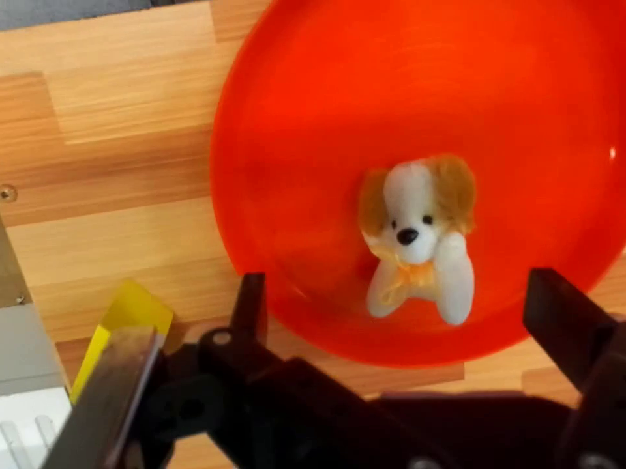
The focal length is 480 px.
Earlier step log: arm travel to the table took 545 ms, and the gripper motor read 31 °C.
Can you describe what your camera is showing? A small white and brown toy dog sits on a round orange-red plate on a wooden surface, with a yellow object off to one side and dark gripper parts in the foreground.
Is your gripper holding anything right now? No, my gripper's jaws are open and not holding anything.
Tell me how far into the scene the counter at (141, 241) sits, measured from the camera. ~224 millimetres.
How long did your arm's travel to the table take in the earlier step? 545 ms
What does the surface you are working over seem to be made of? It seems to be made of wood, with strips in lighter and darker shades.
